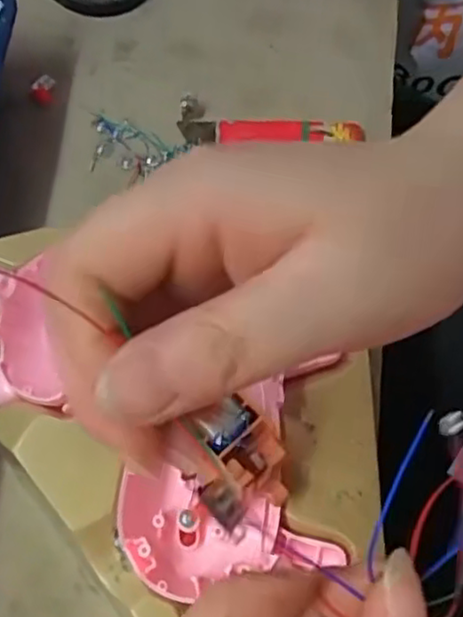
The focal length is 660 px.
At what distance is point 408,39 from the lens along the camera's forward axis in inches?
31.47

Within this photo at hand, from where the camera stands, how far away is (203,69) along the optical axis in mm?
417

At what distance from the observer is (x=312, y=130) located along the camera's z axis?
1.277 feet

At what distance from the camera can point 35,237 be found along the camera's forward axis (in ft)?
0.984

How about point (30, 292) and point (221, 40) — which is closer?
point (30, 292)

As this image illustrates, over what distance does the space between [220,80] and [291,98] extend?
47 millimetres

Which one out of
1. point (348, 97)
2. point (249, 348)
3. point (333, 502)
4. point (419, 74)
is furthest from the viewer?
point (419, 74)

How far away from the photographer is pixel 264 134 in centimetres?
39.6

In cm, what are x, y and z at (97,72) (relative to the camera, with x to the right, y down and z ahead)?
(-8.4, -14.9, 40.3)

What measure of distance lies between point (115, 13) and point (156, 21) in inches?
1.15

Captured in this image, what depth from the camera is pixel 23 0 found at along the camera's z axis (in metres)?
0.427

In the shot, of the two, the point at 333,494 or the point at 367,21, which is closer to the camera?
the point at 333,494

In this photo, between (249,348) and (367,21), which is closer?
(249,348)

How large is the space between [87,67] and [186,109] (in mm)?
71

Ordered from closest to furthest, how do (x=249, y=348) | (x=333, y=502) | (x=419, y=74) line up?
(x=249, y=348) < (x=333, y=502) < (x=419, y=74)

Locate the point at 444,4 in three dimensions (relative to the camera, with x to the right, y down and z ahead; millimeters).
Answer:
(244, -349, 755)

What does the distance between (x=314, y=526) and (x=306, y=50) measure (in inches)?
11.64

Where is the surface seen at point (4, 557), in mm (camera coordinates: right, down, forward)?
(-98, 107, 286)

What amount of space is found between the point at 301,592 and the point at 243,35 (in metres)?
0.366

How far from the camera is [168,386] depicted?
133 millimetres

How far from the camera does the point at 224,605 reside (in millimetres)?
144

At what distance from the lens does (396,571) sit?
0.507ft

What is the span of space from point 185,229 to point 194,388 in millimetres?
33
